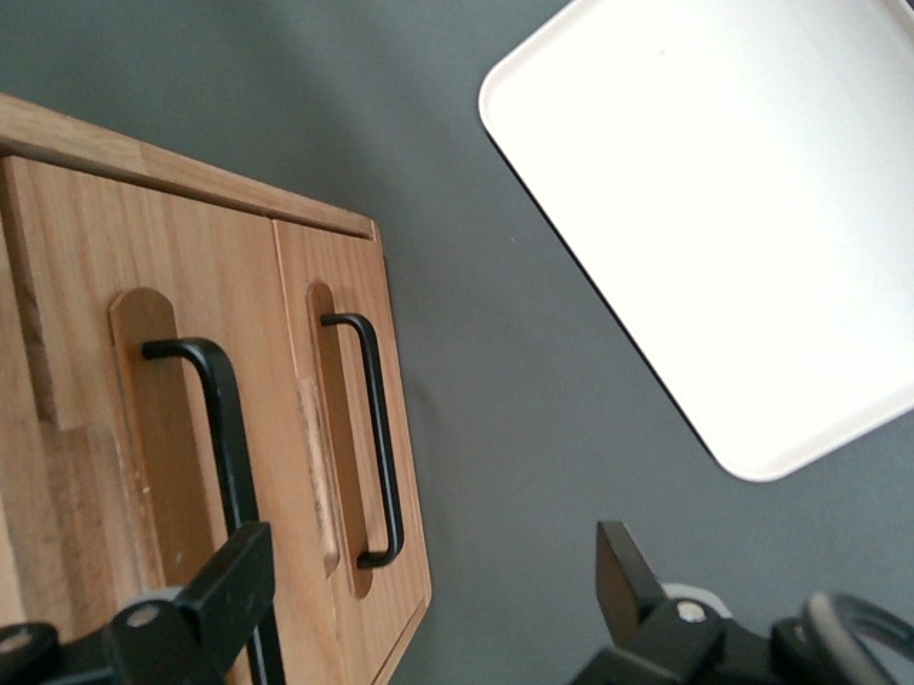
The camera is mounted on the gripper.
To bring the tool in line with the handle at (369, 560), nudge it left.
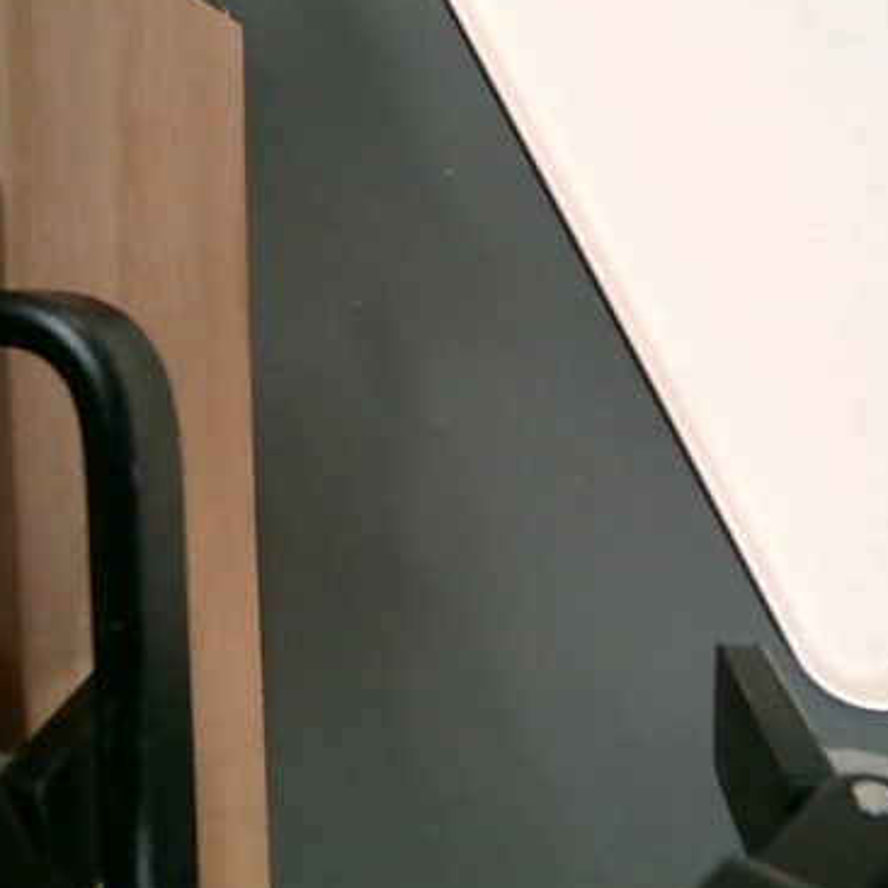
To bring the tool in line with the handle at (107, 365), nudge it left.
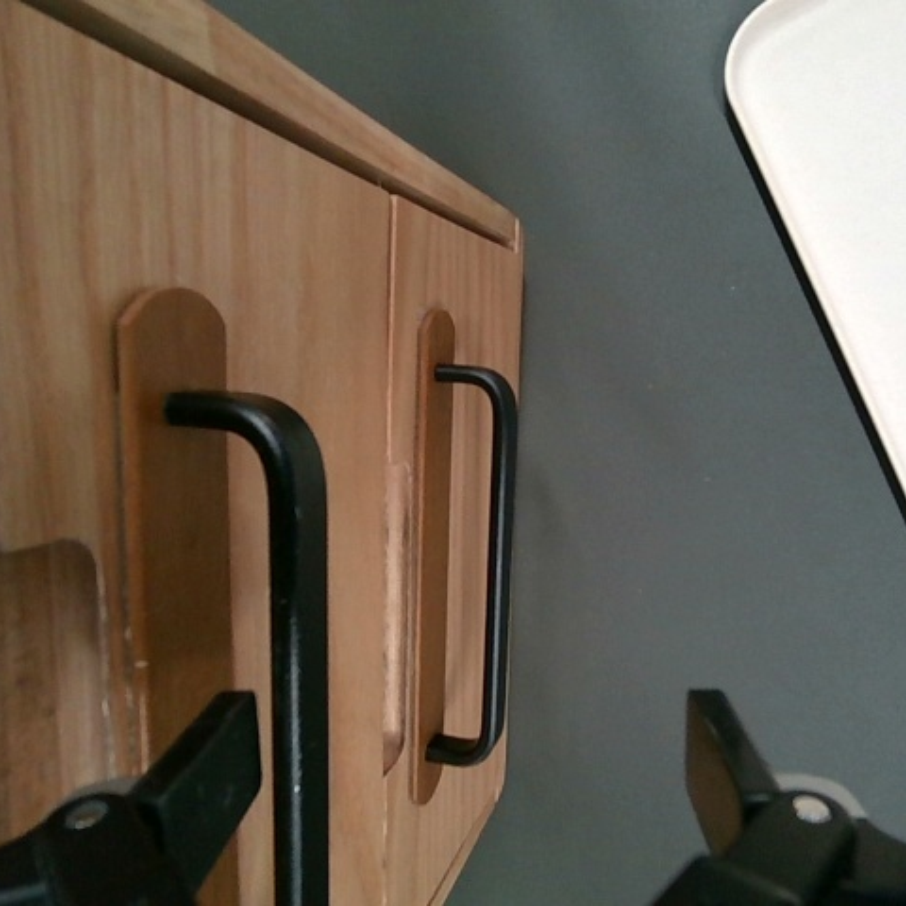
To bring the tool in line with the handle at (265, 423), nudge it left.
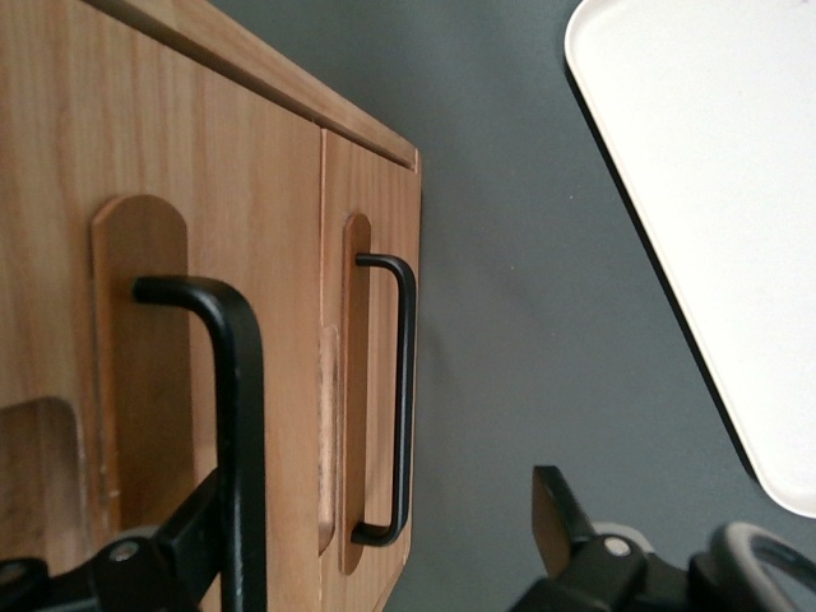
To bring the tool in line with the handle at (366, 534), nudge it left.
